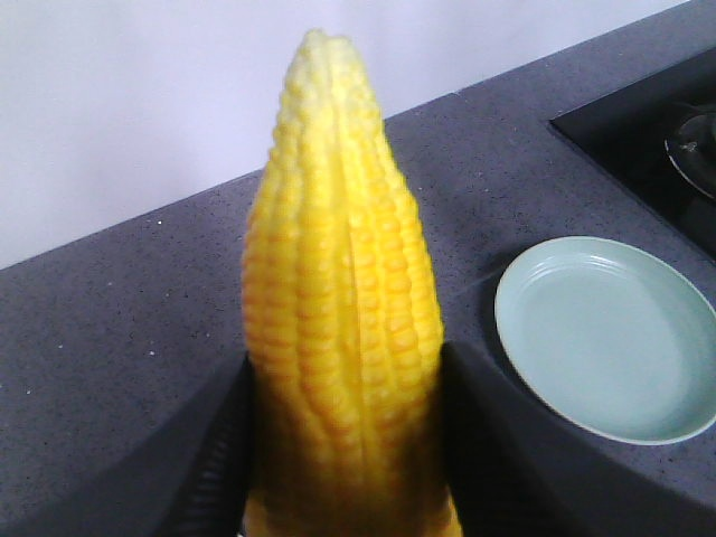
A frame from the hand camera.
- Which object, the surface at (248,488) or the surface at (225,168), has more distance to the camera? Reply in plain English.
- Probably the surface at (225,168).
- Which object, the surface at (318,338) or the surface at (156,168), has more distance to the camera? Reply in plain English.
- Probably the surface at (156,168).
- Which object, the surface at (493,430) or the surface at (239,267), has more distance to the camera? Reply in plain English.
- Probably the surface at (239,267).
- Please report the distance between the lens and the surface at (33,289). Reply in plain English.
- It's about 50.6 cm away.
